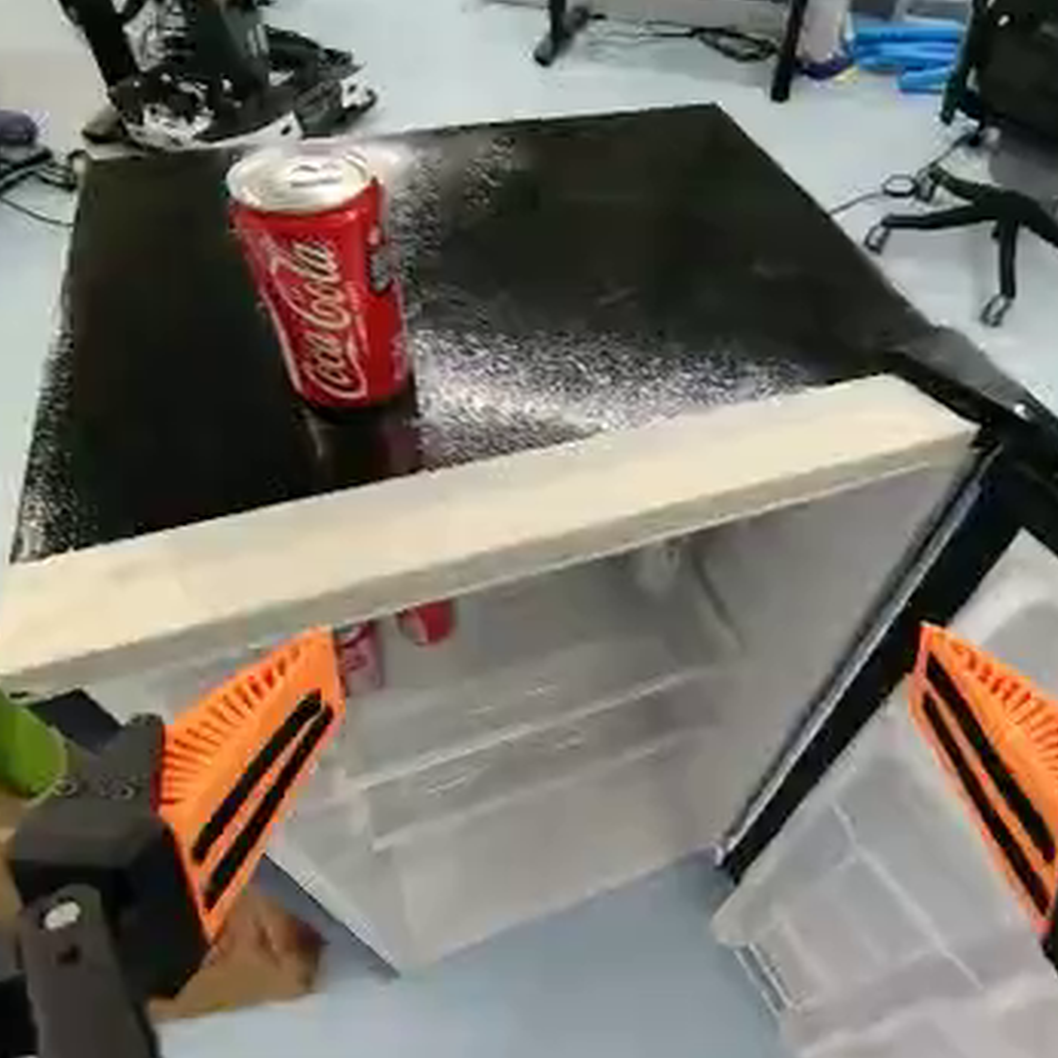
breadth of the red drink can at 322,285 - 5.6cm
the red drink can at 322,285 major axis length - 11.4cm
the red drink can at 322,285 observed depth - 29.9cm
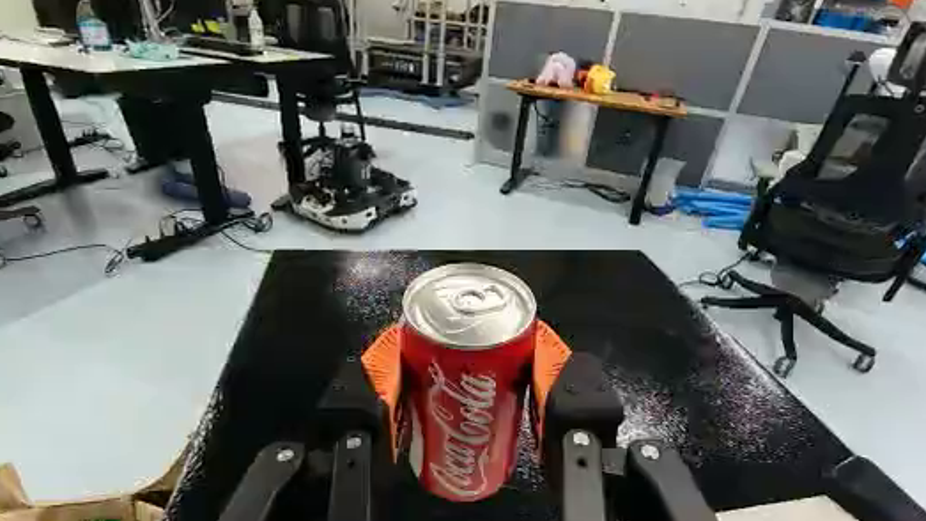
breadth of the red can at 471,419 - 4.4cm
the red can at 471,419 major axis length - 11.3cm
the red can at 471,419 observed depth - 17.3cm
